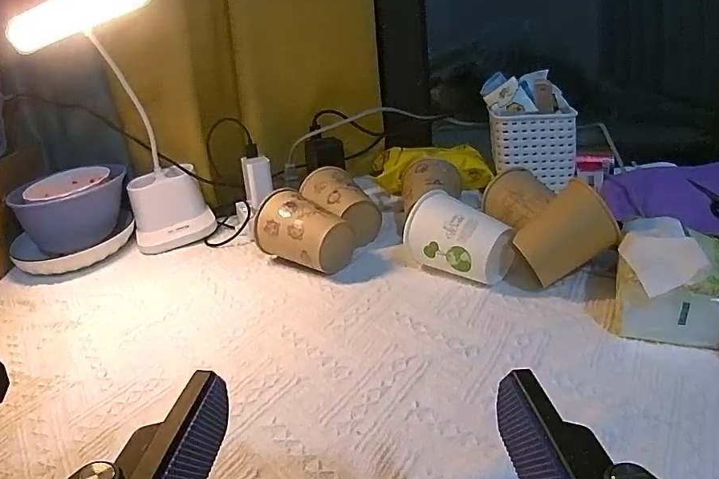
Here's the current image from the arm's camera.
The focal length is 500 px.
Q1. Project the centers of the toppled paper cups and the desk lamp onto the image's horizontal axis. Which end of the resulting interval, right or left, comes from the desk lamp?
A1. Left.

Q2. Laying a cloth over one half of the frame, left or right, which half leaves the desk lamp uncovered?
A2. Right.

